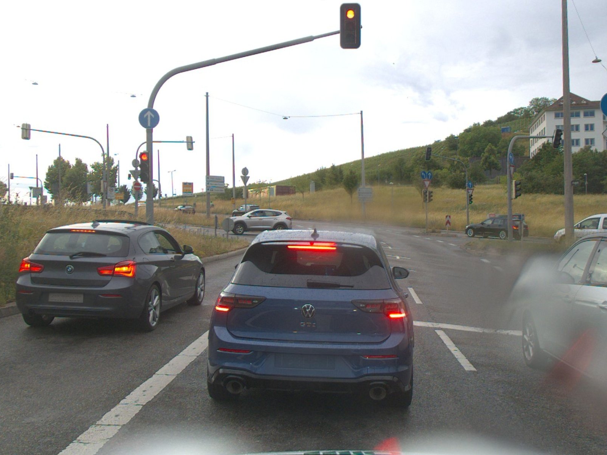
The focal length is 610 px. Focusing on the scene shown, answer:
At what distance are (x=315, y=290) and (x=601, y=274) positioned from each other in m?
2.82

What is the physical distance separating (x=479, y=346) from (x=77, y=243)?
6043mm

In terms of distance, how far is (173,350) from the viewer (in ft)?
24.0

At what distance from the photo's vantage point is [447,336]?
8646 mm

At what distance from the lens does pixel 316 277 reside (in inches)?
189

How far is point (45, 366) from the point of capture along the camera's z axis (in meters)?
6.45

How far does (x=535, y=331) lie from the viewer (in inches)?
275

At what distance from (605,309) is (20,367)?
18.7 feet

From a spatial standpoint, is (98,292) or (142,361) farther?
(98,292)

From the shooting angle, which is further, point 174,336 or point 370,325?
point 174,336

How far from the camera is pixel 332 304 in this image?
15.5ft

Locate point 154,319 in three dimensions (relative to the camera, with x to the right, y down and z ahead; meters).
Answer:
(-1.99, 1.16, 8.21)

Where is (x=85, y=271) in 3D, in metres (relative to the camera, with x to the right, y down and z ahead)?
(-2.80, 0.54, 7.97)

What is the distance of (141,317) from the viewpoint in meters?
8.20

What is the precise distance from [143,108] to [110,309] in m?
11.1

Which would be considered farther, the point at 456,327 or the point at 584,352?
the point at 456,327

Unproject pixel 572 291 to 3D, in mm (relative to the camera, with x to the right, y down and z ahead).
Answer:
(2624, 591, 5908)

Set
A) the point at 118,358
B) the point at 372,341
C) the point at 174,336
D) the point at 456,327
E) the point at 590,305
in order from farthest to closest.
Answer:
the point at 456,327, the point at 174,336, the point at 118,358, the point at 590,305, the point at 372,341

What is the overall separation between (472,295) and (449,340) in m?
6.22

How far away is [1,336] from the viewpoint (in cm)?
808

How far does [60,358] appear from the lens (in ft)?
25.2

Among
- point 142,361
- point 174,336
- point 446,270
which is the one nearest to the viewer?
point 142,361

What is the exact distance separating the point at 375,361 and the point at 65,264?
488 cm
